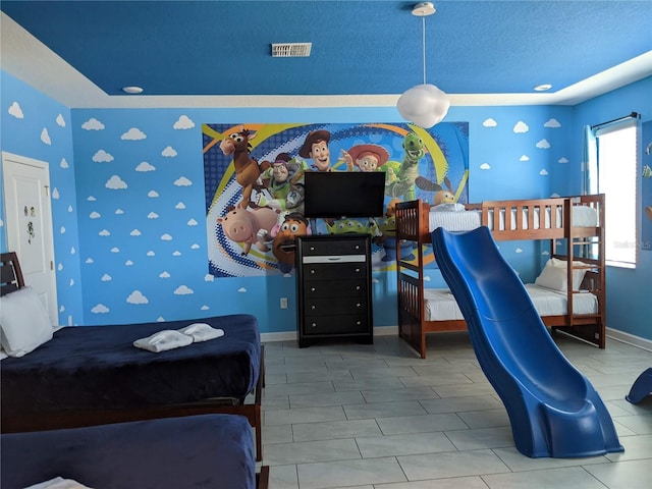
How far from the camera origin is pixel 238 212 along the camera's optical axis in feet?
19.1

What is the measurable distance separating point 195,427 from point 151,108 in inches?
178

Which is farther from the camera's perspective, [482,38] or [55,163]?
[55,163]

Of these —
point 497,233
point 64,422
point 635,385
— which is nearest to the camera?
point 64,422

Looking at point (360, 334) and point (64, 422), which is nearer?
point (64, 422)

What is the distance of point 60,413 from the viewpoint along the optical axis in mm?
2957

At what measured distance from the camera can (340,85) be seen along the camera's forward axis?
5000 millimetres

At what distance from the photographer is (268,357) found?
5238 mm

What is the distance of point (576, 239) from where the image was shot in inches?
239

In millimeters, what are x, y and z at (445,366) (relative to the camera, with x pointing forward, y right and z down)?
(4754, 1172, 1192)

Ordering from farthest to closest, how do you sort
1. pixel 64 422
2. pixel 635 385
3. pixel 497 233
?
pixel 497 233, pixel 635 385, pixel 64 422

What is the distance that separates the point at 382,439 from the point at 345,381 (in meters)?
1.18

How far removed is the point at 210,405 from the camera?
3.09m

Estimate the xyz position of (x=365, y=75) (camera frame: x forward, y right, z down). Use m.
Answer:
(4.71, 0.38, -1.63)

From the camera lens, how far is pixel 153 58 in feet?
13.2

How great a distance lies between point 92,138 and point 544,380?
17.2 feet

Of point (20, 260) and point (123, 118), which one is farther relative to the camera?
point (123, 118)

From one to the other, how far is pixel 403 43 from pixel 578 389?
9.29 feet

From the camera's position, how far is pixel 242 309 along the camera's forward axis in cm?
587

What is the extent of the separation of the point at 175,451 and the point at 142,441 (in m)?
0.16

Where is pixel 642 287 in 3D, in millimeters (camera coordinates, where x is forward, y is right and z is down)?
(5117, 3335, 456)

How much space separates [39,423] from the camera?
9.63 ft

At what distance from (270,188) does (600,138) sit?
155 inches
